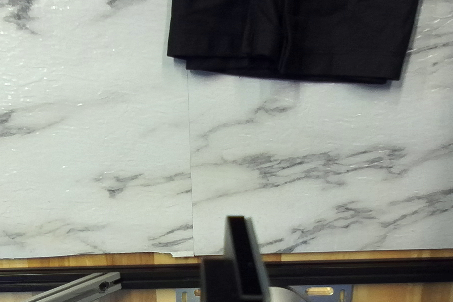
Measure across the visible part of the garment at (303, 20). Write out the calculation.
Real size ≈ 20.8 cm
Edges: (171, 20), (413, 20)
Size in pixels = 413 - 171 = 242 px
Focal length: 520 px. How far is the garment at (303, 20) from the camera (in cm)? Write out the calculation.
Distance from the camera = focal length · real size / size in pixels = 520 · 20.8 / 242 = 44.7 cm
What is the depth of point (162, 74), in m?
0.480
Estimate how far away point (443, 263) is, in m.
0.533
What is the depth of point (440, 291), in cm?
55.2
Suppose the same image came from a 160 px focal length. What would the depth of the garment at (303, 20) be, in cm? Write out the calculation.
Distance from the camera = focal length · real size / size in pixels = 160 · 20.8 / 242 = 13.8 cm
